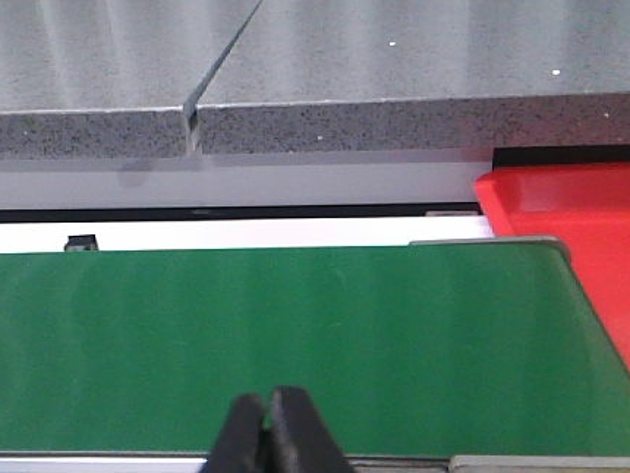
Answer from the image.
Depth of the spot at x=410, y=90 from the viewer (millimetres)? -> Close to 532 millimetres.
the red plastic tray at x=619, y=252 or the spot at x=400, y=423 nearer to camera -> The spot at x=400, y=423, by the look of it.
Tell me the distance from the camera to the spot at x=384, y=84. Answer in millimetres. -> About 546 millimetres from the camera.
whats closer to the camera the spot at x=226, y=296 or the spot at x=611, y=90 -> Closer: the spot at x=226, y=296
